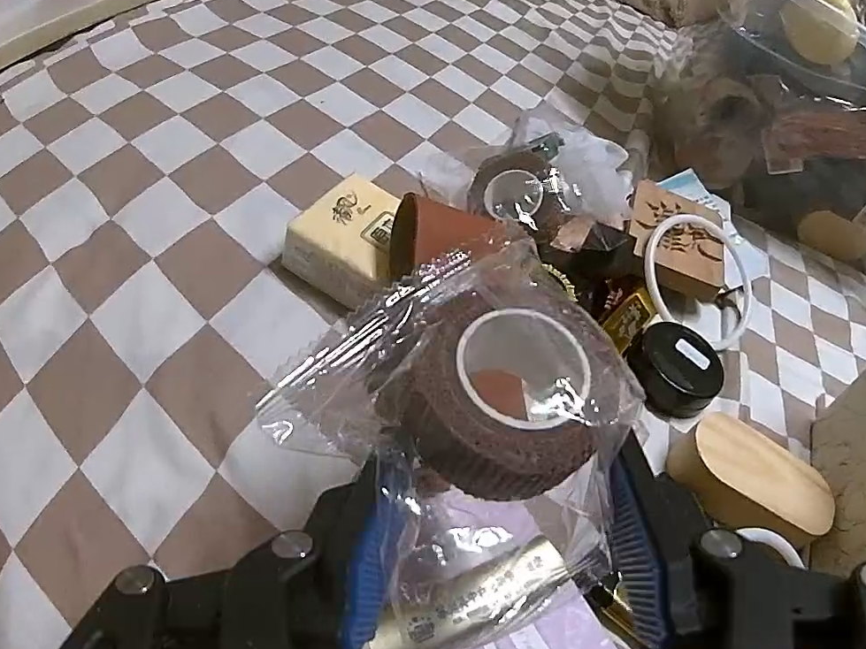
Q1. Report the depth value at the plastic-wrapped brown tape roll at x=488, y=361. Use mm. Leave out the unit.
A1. 106

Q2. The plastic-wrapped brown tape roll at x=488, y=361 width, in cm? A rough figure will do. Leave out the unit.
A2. 4

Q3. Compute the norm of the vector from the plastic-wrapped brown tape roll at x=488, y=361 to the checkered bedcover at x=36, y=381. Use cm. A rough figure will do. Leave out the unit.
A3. 17

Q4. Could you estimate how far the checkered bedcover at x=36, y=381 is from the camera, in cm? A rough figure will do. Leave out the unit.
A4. 14

